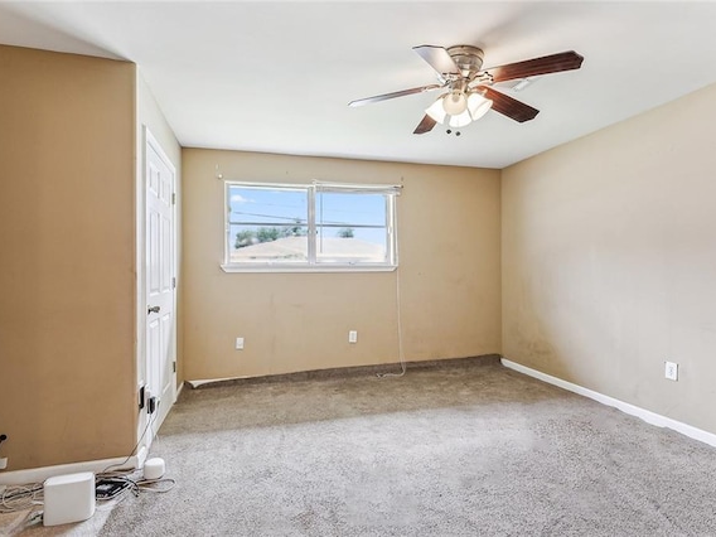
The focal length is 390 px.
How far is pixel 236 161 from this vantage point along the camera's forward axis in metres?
3.76

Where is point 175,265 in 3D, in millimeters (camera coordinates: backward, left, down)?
(-3311, 1538, -25)

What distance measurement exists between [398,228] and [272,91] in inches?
82.0

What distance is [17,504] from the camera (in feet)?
5.97

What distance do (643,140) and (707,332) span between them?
1.39 meters

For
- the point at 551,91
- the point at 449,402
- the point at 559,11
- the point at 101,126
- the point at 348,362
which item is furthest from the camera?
the point at 348,362

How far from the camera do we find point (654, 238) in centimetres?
280

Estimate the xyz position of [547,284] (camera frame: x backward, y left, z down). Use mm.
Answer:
(-3833, -1845, 155)

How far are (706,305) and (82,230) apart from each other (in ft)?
12.1

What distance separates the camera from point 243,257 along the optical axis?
3.82 m

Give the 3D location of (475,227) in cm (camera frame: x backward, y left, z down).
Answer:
(-446, -133, -46)

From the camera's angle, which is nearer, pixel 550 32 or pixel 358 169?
pixel 550 32

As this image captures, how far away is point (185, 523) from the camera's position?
169 cm

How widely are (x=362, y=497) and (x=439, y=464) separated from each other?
1.76ft

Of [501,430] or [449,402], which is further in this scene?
[449,402]

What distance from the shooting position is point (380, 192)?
13.5ft

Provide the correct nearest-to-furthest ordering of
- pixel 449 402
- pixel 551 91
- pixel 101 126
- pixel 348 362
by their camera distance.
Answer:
pixel 101 126, pixel 551 91, pixel 449 402, pixel 348 362

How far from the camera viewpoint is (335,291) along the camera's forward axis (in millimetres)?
4011

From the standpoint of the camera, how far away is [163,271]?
2874 mm

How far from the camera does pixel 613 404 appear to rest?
3093 mm

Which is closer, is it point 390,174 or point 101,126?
point 101,126

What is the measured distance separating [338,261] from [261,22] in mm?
2494

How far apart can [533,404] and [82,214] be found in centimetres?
337
